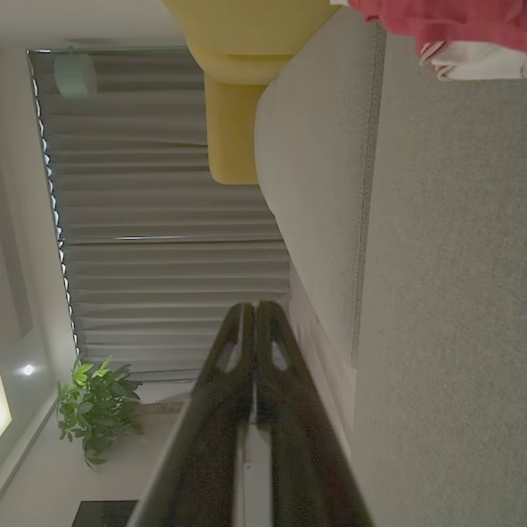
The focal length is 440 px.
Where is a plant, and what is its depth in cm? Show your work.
Position in the image: (97, 398)
Edges: (97, 370), (100, 463)
Size in pixels = √((100 - 97)² + (463 - 370)²) = 93 px
Physical size ≈ 71.6 cm
Distance = focal length · physical size / size in pixels = 440 · 71.6 / 93 = 338.8 cm
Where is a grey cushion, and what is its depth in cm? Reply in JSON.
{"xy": [327, 215], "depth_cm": 66.6}
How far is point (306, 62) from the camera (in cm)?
83.7
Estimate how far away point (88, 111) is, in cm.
347.4
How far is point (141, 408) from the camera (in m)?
3.696
